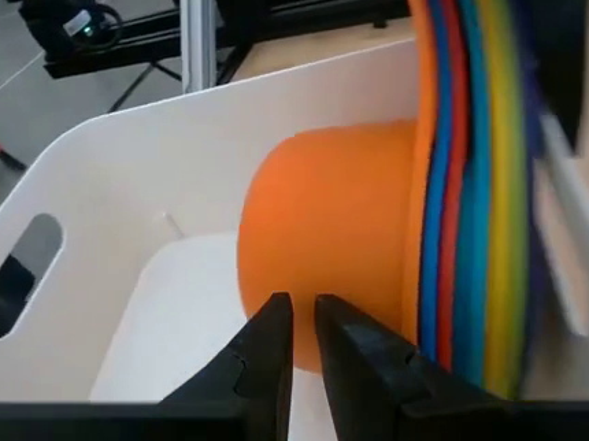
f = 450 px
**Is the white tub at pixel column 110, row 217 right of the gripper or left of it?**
Left.

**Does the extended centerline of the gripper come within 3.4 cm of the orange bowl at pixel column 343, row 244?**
Yes.

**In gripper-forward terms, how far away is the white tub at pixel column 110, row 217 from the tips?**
115 mm.

